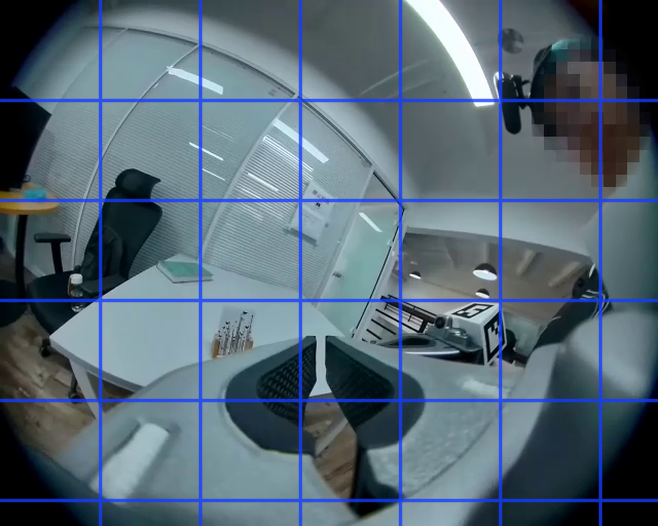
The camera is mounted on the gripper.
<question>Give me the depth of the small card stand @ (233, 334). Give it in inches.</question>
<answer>Maybe 14.1 inches.</answer>
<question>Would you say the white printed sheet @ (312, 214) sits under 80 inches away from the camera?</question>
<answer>Yes</answer>
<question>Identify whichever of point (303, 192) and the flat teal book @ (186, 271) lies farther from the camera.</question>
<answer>I think point (303, 192).</answer>
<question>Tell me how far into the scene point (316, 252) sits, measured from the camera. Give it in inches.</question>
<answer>Maybe 59.1 inches.</answer>
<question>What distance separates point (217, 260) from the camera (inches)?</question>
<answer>It's about 40.5 inches away.</answer>
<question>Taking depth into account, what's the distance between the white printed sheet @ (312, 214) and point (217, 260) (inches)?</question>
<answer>That's roughly 34.9 inches.</answer>
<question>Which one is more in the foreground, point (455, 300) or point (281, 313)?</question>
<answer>point (281, 313)</answer>
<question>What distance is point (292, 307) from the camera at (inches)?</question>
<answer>The depth is 37.6 inches.</answer>
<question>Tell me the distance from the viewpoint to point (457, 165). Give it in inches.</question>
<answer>Roughly 76.7 inches from the viewpoint.</answer>
